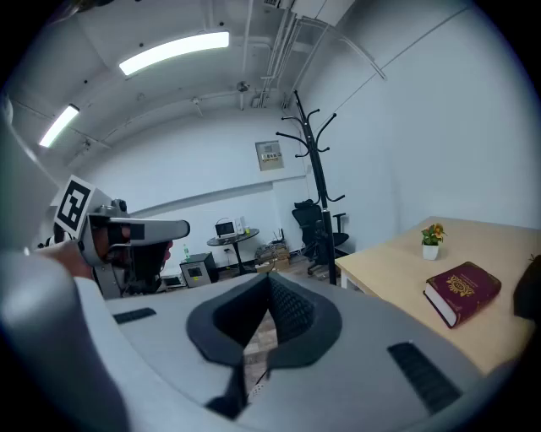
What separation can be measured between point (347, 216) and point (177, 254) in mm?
2906

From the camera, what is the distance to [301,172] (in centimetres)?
233.9

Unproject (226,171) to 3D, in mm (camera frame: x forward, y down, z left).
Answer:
(2075, -692, 747)

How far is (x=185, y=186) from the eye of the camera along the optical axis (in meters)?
1.942

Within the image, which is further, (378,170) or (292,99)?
(292,99)

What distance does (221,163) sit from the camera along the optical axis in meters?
2.051

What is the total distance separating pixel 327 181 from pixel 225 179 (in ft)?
5.565

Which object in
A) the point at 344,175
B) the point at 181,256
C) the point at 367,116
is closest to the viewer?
the point at 367,116

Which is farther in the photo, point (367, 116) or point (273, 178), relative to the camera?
point (273, 178)

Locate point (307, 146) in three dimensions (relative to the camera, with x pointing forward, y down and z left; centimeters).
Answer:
(74.1, -41.6, -23.3)

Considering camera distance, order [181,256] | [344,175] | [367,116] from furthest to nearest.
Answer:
[181,256] → [344,175] → [367,116]

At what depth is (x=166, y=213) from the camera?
1939mm

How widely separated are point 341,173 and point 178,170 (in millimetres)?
2619

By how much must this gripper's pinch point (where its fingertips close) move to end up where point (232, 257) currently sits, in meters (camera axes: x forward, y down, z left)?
(2.119, 0.794, 0.686)

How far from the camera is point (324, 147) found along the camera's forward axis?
1772mm

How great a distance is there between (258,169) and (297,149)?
0.874 m

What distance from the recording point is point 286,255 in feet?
6.929

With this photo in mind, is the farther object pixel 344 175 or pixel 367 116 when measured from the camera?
pixel 344 175

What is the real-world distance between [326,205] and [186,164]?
7.550 ft

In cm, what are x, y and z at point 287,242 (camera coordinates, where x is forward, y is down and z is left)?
(231.5, 57.0, -32.0)

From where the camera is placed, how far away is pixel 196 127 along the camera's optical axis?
192.6 centimetres

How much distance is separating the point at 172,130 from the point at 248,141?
150.8 centimetres

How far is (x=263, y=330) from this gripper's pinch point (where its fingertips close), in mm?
1403

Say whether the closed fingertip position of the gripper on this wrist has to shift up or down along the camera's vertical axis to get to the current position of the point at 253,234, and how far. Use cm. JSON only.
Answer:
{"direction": "down", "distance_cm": 25.3}

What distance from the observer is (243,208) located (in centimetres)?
221.6

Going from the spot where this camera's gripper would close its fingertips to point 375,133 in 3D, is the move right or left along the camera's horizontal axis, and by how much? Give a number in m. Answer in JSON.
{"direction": "right", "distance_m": 1.068}

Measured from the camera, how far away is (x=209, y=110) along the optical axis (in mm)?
1955
